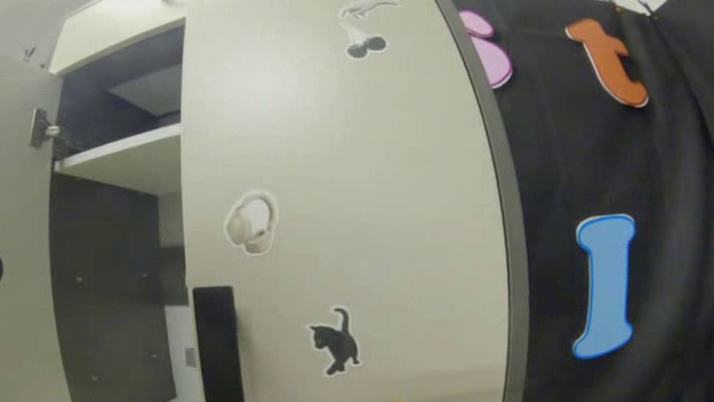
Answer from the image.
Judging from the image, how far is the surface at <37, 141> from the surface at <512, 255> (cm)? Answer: Around 51 centimeters
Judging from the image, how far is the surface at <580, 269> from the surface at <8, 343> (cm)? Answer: Around 85 centimeters
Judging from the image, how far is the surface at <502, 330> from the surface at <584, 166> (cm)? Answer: Around 55 centimeters
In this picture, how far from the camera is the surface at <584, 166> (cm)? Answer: Around 63 centimeters
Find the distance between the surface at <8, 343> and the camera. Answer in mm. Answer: Around 226 millimeters
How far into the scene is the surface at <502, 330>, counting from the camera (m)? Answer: Around 0.24 meters
